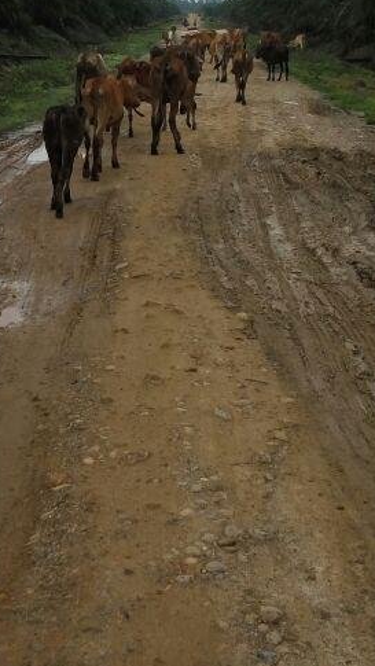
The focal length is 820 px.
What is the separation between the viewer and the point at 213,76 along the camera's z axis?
27442 mm

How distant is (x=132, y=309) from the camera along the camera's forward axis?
23.0 ft

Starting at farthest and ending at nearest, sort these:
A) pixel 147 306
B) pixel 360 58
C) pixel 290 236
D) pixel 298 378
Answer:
pixel 360 58 → pixel 290 236 → pixel 147 306 → pixel 298 378

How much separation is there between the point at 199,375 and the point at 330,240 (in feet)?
12.2

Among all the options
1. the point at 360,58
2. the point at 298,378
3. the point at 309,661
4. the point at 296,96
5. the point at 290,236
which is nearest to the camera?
the point at 309,661

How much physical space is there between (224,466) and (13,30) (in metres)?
35.7

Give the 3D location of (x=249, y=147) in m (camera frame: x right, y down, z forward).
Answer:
(1.07, -3.20, 13.82)

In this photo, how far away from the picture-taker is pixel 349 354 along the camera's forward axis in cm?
622

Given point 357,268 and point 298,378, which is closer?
point 298,378

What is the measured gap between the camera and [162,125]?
13797mm

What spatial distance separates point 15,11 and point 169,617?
3615 centimetres

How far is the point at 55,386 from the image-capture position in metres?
5.78

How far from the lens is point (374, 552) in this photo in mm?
4145

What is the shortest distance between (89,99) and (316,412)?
24.3 feet

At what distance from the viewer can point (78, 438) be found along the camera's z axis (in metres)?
5.13

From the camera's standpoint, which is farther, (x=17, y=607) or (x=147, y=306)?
(x=147, y=306)

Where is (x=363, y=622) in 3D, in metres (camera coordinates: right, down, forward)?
(0.76, 1.23, 3.73)

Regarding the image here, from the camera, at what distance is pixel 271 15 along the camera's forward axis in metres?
62.5

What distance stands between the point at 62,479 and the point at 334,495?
4.93 feet

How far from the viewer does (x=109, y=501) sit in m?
4.52

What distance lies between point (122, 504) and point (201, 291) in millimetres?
3203

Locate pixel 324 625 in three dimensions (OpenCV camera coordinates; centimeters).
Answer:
(59, 124, 371)

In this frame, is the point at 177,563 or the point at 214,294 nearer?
the point at 177,563
